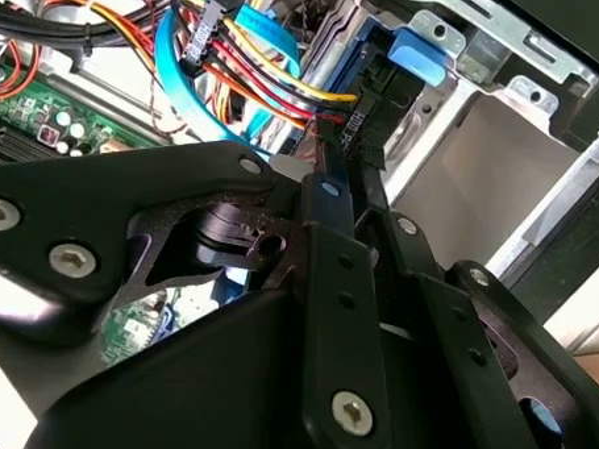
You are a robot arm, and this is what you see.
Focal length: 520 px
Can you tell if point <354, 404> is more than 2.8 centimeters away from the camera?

Yes

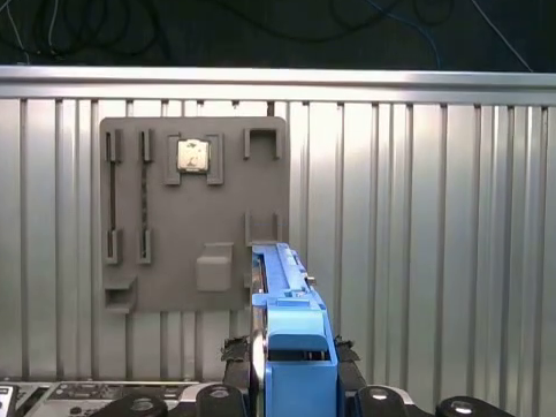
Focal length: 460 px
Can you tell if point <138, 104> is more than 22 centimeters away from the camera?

Yes

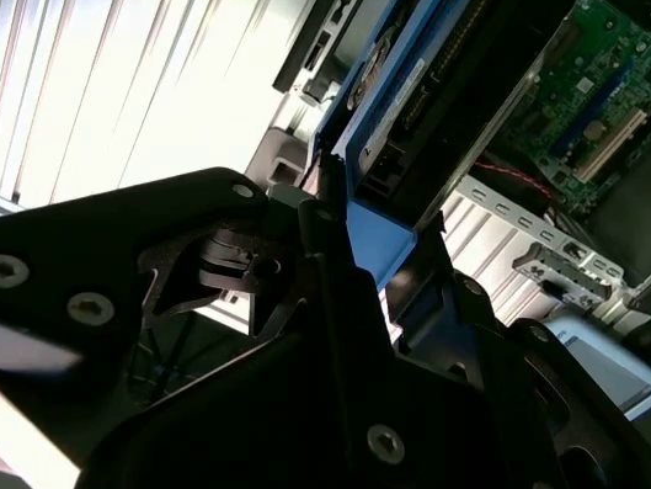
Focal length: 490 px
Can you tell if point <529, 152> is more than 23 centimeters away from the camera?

Yes

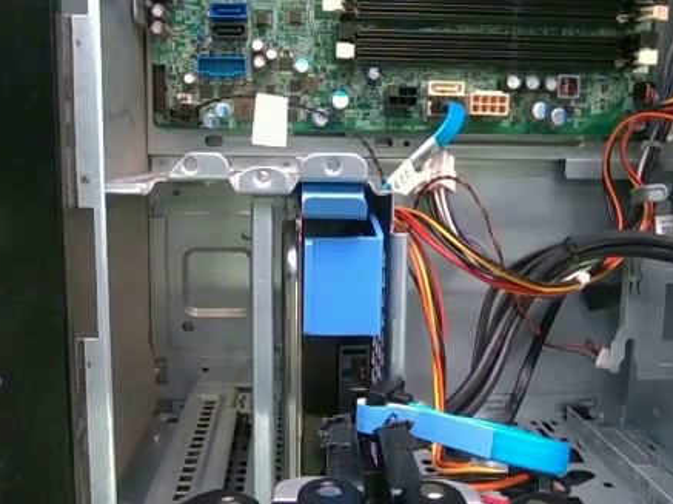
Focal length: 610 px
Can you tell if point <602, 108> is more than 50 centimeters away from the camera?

No

